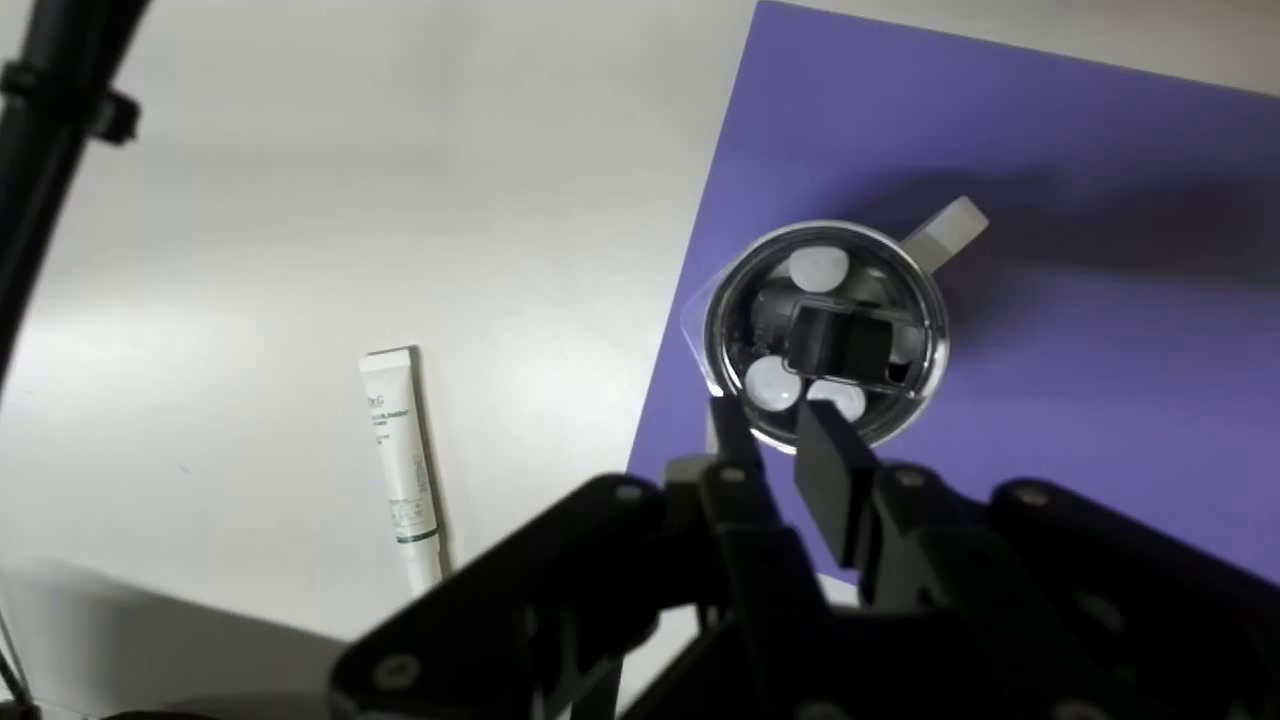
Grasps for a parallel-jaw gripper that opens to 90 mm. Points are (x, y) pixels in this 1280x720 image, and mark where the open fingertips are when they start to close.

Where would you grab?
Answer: [[372, 475], [451, 449]]

